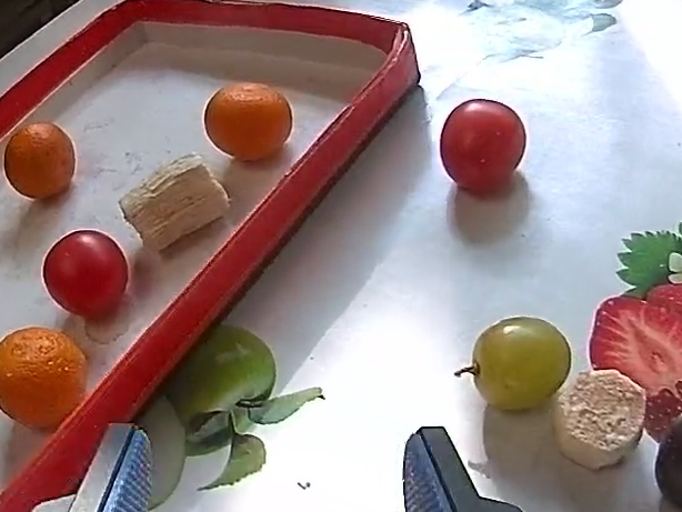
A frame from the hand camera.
Starting your eye at the red tomato @ [86, 271] in the image and moving it to the green grape @ [522, 363], does your gaze move left or right?
right
Which direction, right or left as seen in the image, should the green grape @ [522, 363] be nudged to get it farther from the red tomato @ [86, 271]?
right
Would the green grape @ [522, 363] have a bigger row number than the red tomato @ [86, 271] in an image array where row 0 is the top?
yes
